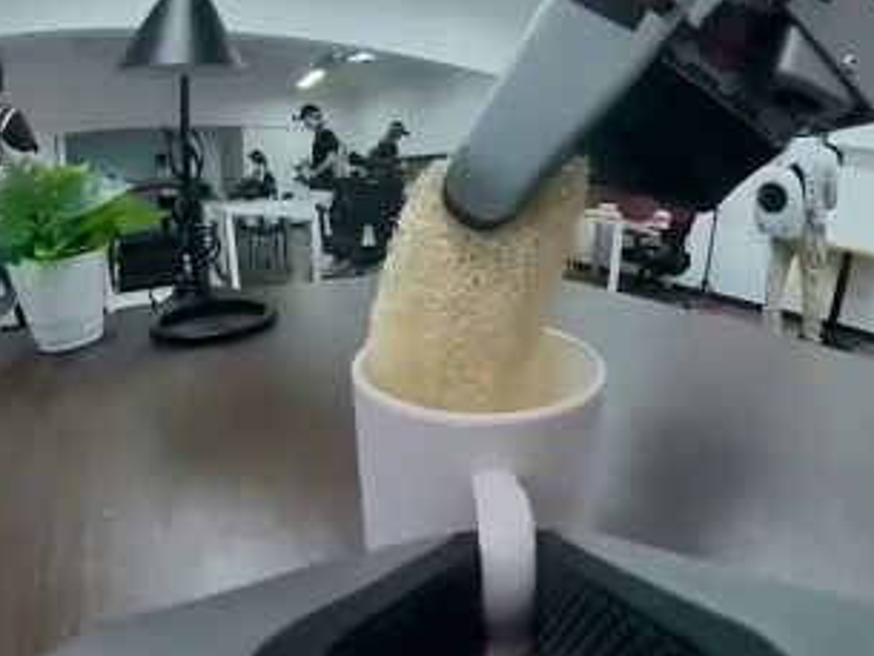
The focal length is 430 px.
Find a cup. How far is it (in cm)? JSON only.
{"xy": [465, 479], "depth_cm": 11.3}
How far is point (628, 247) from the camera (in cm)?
350.9
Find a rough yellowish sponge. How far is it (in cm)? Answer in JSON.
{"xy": [465, 302], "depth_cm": 13.4}
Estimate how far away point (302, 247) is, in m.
3.98
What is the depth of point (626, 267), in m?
3.66
